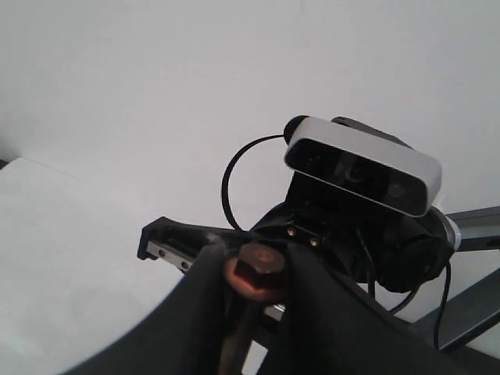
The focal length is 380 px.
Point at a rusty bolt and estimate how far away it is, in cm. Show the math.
Location: (254, 273)
Opposite edges: (225, 272), (283, 273)
Span in the image = √((283 − 225)² + (273 − 272)²) = 58 px
Actual span ≈ 1.6 cm
Distance from the camera = focal length × actual span / span in the image = 380 × 1.6 / 58 = 10.5 cm
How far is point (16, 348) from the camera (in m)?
0.477
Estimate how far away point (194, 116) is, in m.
0.689
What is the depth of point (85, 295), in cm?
57.6
